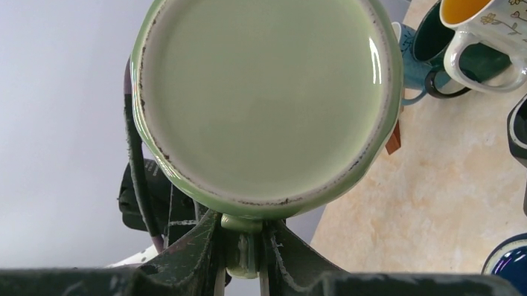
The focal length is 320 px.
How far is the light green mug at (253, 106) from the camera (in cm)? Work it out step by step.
Physical span ≈ 7.7 cm
Edges: (133, 106), (399, 106)
Apparent span = 399 - 133 = 266 px
Distance = focal length × physical span / apparent span = 320 × 7.7 / 266 = 9.3 cm
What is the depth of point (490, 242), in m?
0.332
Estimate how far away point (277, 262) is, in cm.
8.0
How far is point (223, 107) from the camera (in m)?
0.092
